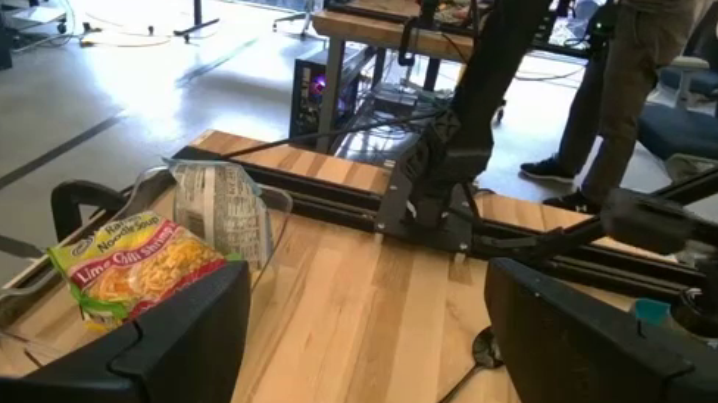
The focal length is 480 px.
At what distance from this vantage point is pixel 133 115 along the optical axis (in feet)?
9.219

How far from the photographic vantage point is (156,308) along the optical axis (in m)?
0.077

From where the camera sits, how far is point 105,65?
3.467 metres

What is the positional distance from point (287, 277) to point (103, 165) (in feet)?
6.987

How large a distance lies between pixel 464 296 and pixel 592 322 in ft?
1.668

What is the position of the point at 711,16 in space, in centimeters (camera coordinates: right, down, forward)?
(220.8, -116.0, 308.1)

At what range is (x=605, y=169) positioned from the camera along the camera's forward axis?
209.8 cm

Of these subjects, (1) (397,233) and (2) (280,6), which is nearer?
(1) (397,233)

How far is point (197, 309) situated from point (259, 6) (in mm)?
5357

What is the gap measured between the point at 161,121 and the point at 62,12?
7.489 feet

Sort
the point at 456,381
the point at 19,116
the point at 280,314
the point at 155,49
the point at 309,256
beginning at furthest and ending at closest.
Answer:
the point at 155,49, the point at 19,116, the point at 309,256, the point at 280,314, the point at 456,381

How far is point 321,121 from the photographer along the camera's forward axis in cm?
220.9

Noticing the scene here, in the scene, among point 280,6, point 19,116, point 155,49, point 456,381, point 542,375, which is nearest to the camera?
point 542,375

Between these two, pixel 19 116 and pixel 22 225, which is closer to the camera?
pixel 22 225

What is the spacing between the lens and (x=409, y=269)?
59.6 cm

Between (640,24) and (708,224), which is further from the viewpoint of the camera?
(640,24)

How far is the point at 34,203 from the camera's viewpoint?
1968mm

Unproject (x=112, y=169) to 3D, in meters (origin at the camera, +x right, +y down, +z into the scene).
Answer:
(-1.219, -0.157, 2.284)

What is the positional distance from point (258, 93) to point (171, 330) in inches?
136.60

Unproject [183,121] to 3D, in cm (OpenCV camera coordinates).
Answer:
(-107.1, -48.8, 283.9)

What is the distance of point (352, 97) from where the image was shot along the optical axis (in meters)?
2.646

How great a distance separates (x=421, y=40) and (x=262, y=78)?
85.15 inches

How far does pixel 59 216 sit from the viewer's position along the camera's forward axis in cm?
58.6
